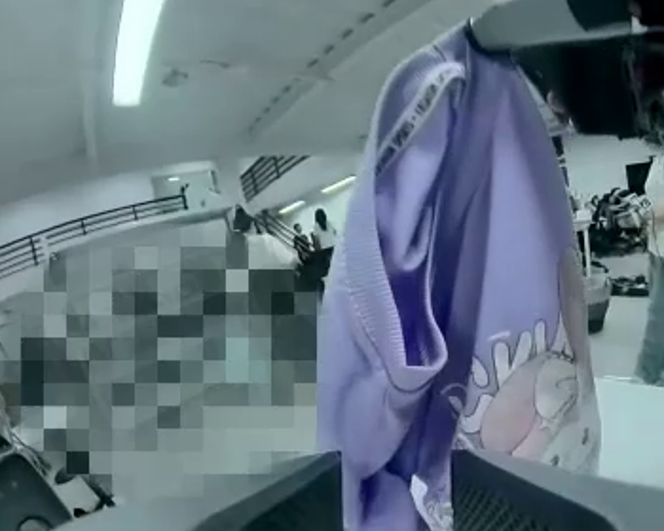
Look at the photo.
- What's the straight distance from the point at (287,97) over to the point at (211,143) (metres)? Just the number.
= 1.26
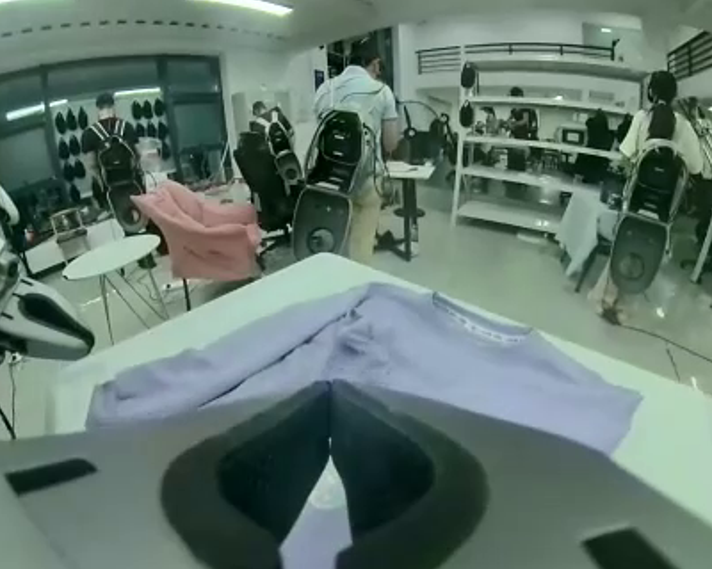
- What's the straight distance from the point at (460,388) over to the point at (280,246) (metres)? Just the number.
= 2.35
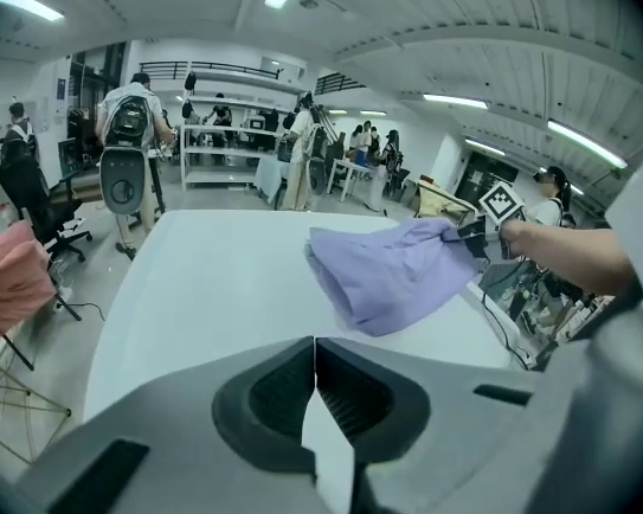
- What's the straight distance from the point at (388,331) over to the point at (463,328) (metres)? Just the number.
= 0.19
